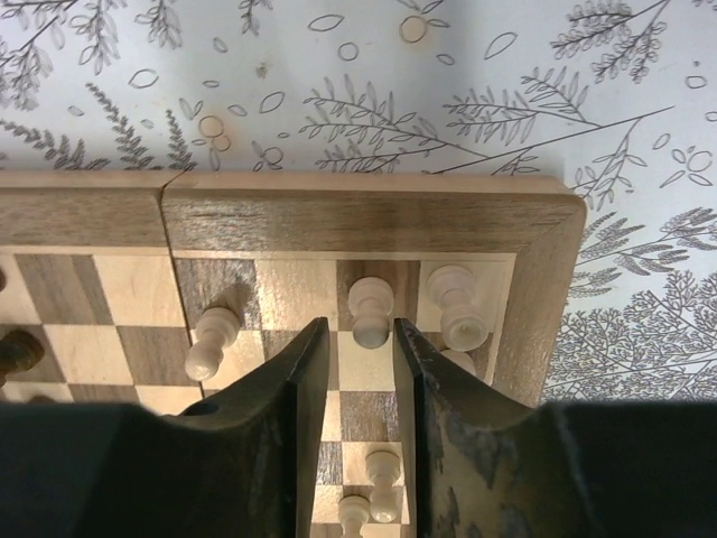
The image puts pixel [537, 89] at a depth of 5.9 in.
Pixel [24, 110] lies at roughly 6.2 in from the camera.
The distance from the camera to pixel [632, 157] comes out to 6.3 in.
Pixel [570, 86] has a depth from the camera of 5.9 in.
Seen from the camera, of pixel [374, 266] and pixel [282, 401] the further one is pixel [374, 266].
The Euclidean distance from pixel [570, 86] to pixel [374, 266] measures 3.6 in.
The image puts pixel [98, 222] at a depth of 5.9 in.
